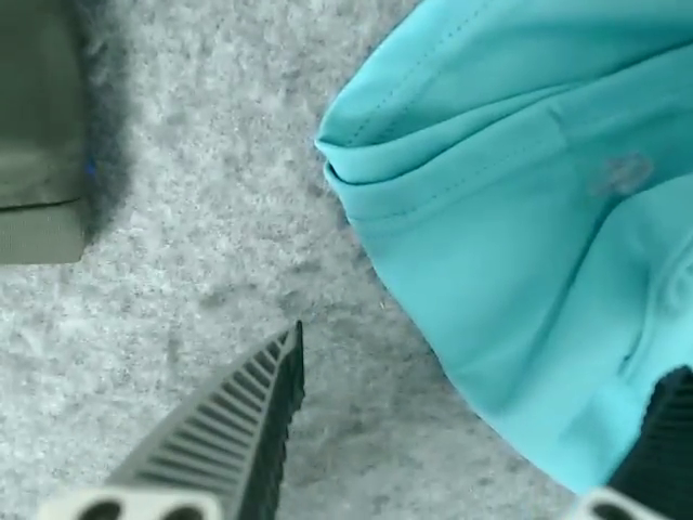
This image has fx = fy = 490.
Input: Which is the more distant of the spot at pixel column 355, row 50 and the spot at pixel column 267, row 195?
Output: the spot at pixel column 267, row 195
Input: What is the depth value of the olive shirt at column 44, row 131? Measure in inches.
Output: roughly 4.9 in
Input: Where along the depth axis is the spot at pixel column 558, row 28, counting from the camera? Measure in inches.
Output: roughly 4.9 in
